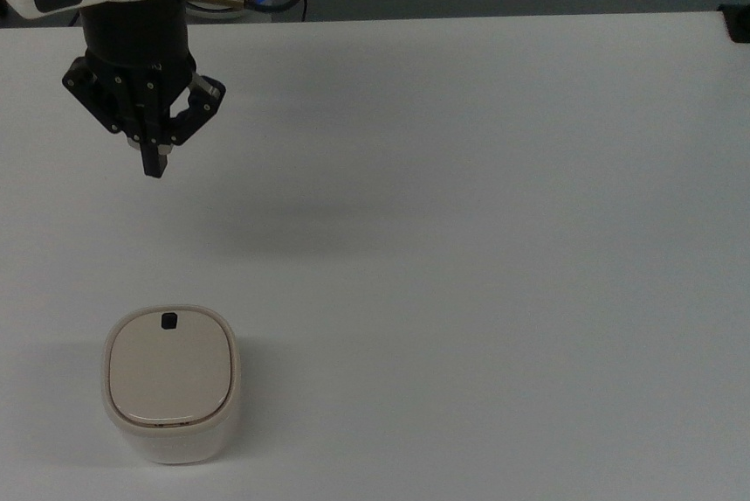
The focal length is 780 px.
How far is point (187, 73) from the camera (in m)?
0.576
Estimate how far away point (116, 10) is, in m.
0.516
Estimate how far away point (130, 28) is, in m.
0.524
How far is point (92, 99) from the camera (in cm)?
61.3
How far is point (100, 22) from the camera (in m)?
0.524
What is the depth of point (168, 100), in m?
0.598
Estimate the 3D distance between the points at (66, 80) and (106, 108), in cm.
3.6
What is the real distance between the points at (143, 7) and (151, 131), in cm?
12.2
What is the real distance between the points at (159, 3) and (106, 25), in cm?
3.9
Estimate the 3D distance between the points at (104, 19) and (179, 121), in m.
0.109
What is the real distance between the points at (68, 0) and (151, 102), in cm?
11.9
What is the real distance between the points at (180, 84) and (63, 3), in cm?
11.5
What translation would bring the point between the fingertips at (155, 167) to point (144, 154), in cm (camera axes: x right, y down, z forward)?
-0.5, -0.6, -2.5
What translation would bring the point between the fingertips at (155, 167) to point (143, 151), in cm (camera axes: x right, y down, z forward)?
-0.6, -0.8, -2.7
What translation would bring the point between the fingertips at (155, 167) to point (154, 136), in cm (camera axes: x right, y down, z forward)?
0.6, -1.6, -4.5
